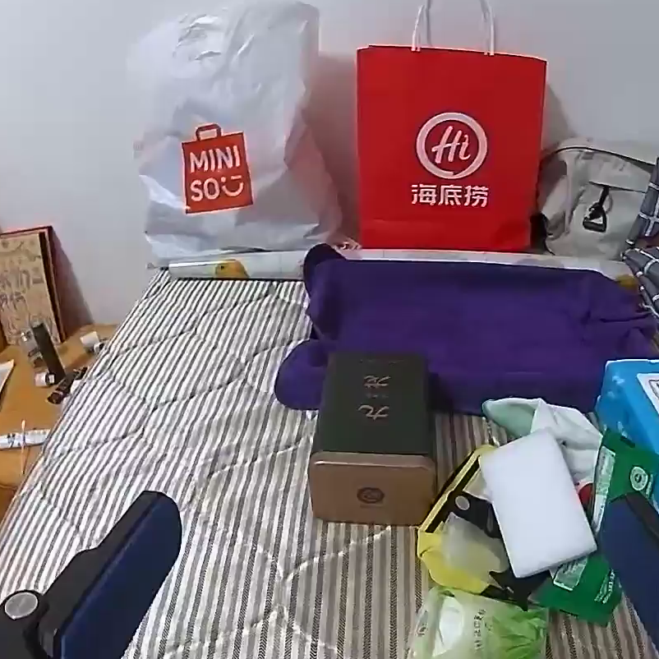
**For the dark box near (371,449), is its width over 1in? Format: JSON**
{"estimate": true}

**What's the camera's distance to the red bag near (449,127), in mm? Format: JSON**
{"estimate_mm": 562}

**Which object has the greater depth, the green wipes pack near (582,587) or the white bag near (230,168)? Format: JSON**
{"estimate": "white bag"}

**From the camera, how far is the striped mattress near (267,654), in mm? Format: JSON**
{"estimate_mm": 258}

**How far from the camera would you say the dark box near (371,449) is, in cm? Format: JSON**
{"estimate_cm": 31.4}

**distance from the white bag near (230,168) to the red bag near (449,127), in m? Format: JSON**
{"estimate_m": 0.263}

